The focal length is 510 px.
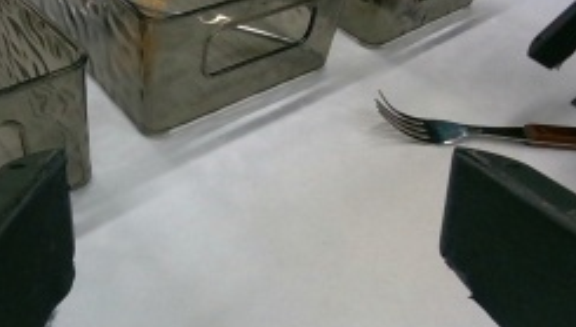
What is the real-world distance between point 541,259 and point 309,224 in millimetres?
187

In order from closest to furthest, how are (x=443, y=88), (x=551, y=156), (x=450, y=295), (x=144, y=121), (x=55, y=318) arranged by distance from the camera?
(x=55, y=318), (x=450, y=295), (x=144, y=121), (x=551, y=156), (x=443, y=88)

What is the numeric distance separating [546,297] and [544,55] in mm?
302

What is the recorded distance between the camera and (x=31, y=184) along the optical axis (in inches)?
3.11

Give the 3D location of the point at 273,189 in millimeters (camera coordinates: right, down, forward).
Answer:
(-8, 14, 276)

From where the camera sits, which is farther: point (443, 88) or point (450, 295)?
point (443, 88)

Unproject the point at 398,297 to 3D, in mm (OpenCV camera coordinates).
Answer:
(49, 61, 244)

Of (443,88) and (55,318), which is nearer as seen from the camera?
(55,318)

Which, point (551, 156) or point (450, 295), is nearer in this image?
point (450, 295)

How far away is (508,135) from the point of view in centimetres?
34.4

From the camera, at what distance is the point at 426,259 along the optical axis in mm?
263

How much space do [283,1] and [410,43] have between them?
16.2 cm

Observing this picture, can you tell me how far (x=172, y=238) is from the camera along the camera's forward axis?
0.240 meters

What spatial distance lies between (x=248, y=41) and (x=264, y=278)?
18.0 centimetres

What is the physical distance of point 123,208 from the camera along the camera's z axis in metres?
0.246

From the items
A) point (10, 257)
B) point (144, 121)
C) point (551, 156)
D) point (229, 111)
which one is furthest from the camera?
point (551, 156)

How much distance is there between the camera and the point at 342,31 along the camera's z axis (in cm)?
40.7

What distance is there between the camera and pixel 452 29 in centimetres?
44.3

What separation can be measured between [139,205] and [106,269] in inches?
1.55

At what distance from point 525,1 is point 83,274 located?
0.476m

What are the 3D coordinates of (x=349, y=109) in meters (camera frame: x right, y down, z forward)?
(0.038, -0.035, 0.339)

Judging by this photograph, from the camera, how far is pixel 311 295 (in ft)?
0.773

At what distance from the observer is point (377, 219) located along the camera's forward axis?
0.275 m
